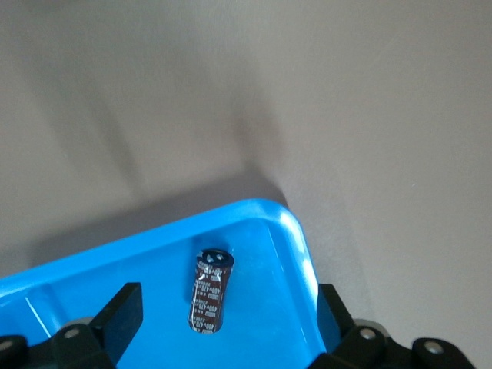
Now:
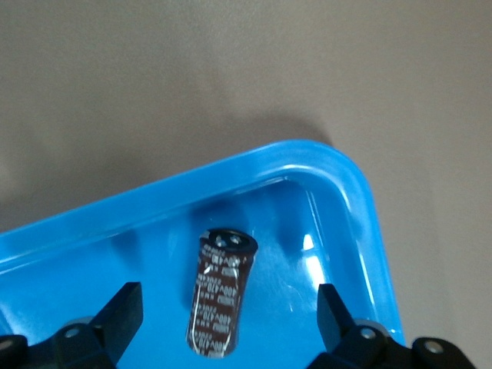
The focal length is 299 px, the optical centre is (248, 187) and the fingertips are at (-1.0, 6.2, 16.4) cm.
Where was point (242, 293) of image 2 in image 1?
[224, 291]
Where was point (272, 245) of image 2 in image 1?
[245, 260]
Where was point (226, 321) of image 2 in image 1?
[213, 310]
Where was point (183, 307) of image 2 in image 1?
[185, 301]
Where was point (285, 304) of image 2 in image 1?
[255, 299]
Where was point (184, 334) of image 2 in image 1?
[186, 319]
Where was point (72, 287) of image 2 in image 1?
[109, 290]
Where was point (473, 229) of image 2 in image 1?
[381, 250]
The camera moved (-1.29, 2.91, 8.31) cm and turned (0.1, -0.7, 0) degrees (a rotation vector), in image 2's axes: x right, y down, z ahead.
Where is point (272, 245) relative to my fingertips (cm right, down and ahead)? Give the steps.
Match in image 1: (245, 260)
Lens distortion: small
Without the rotation = (245, 260) rotated by (-0.1, 0.7, 0) degrees = (249, 261)
Parallax in x = 249 - 272 = -23 px
Pixels from centre = 249 - 248 = 1 px
Depth = (focal length * move right - pixels from centre * move ahead) / parallax = (299 * (-1.29) - 1 * 8.31) / (-23) = (-385.71 - 8.31) / (-23) = -394.02 / (-23) = 17.1 cm
Right of the camera = (x - centre x) * depth / focal length = (272 - 248) * 17.1 / 299 = 1.4 cm
Down from the camera = (y - centre y) * depth / focal length = (245 - 187) * 17.1 / 299 = 3.3 cm
From the fingertips = (right, down, depth) - fingertips = (1.4, 3.3, 17.1) - (-1.0, 6.2, 16.4) = (2.4, -2.9, 0.7) cm
Between the fingers? no
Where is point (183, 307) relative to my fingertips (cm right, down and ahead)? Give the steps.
Match in image 1: (185, 301)
Lens distortion: small
Without the rotation = (185, 301) rotated by (-0.1, 0.7, 0) degrees = (189, 301)
Parallax in x = 189 - 183 = 6 px, too small to triangulate
Depth ~ 17.6 cm
Right of the camera = (x - centre x) * depth / focal length = (183 - 248) * 17.6 / 299 = -3.8 cm
Down from the camera = (y - centre y) * depth / focal length = (307 - 187) * 17.6 / 299 = 7.1 cm
From the fingertips = (right, down, depth) - fingertips = (-3.8, 7.1, 17.6) - (-1.0, 6.2, 16.4) = (-2.8, 0.9, 1.2) cm
Between the fingers? maybe
